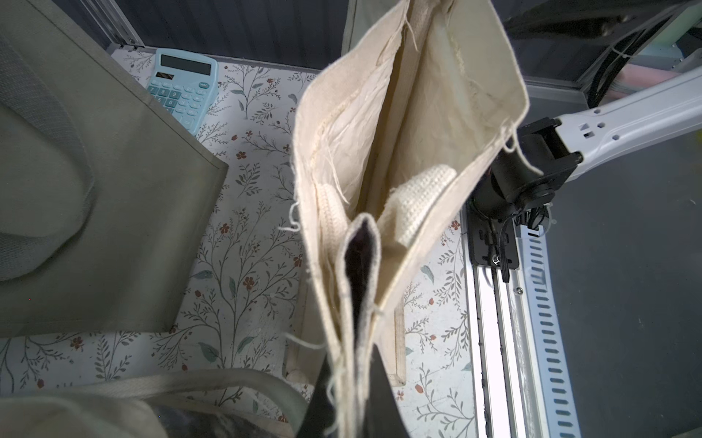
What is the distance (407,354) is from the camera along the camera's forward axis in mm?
330

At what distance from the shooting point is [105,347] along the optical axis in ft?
1.025

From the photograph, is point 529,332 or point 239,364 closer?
point 239,364

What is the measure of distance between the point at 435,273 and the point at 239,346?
0.290m

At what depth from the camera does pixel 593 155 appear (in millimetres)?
265

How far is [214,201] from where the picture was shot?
39.1cm

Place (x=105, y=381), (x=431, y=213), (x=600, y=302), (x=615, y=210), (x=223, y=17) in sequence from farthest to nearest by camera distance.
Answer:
(x=223, y=17) > (x=615, y=210) > (x=600, y=302) > (x=105, y=381) > (x=431, y=213)

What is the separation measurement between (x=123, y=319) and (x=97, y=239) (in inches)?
3.85

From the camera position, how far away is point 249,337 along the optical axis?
0.327 m

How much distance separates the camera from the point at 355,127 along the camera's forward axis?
0.438 ft

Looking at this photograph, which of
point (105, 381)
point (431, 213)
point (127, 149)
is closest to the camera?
point (431, 213)

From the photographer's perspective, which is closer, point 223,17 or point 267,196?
point 267,196

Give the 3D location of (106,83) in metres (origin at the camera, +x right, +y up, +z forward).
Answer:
(-0.234, 0.121, 0.234)

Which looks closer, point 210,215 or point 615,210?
point 210,215

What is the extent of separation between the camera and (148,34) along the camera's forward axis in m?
0.547

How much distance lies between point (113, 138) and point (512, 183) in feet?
1.445

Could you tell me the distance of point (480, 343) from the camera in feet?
1.136

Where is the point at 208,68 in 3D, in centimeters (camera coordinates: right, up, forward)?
(-26.6, 26.2, 45.6)

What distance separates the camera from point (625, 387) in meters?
0.328

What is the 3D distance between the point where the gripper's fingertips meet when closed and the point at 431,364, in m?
0.287

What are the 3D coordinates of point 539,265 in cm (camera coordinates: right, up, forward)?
(29.6, -6.9, 38.5)

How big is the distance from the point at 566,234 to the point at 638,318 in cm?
14.0

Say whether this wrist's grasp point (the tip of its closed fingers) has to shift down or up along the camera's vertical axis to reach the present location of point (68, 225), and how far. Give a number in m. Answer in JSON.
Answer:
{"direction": "up", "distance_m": 0.045}

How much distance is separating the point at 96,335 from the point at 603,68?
3.084ft

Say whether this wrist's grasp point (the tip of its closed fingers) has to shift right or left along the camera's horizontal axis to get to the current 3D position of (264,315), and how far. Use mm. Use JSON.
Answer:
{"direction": "left", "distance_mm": 118}

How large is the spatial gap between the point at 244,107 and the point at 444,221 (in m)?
0.491

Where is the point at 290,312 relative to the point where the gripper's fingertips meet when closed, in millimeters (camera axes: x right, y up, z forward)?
(-84, -72, 245)
